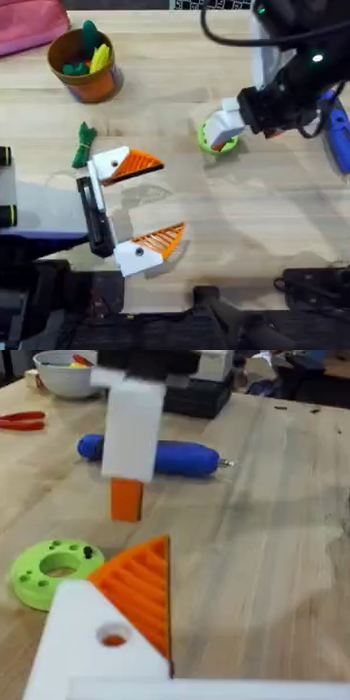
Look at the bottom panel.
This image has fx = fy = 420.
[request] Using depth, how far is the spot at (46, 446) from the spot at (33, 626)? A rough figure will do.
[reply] 0.38 metres
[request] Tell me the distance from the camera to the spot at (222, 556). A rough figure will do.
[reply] 0.46 metres
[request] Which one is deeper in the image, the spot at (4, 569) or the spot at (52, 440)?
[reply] the spot at (52, 440)
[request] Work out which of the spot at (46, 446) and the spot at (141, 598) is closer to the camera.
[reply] the spot at (141, 598)
